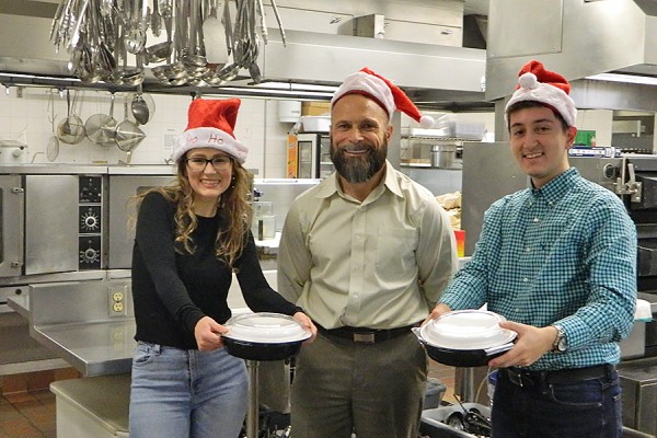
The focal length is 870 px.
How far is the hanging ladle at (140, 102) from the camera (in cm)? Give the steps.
Edge pixels: (136, 86), (148, 121)
Real size ≈ 26.7 cm
Size in pixels = √((148 - 136)² + (121 - 86)²) = 37 px
Depth = focal length · real size / size in pixels = 870 · 26.7 / 37 = 627.8 cm
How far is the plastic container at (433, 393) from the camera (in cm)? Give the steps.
Edge pixels: (434, 377), (429, 409)
Real size ≈ 15.1 cm
Size in pixels = √((434 - 429)² + (409 - 377)²) = 32 px
Depth = focal length · real size / size in pixels = 870 · 15.1 / 32 = 410.5 cm
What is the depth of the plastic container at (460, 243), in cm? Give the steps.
Edge pixels: (458, 229), (463, 256)
Real size ≈ 14.8 cm
Size in pixels = √((463 - 458)² + (256 - 229)²) = 27 px
Depth = focal length · real size / size in pixels = 870 · 14.8 / 27 = 476.9 cm
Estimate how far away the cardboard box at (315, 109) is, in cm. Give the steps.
Edge pixels: (301, 108), (329, 108)
Real size ≈ 32.6 cm
Size in pixels = 329 - 301 = 28 px
Depth = focal length · real size / size in pixels = 870 · 32.6 / 28 = 1012.9 cm
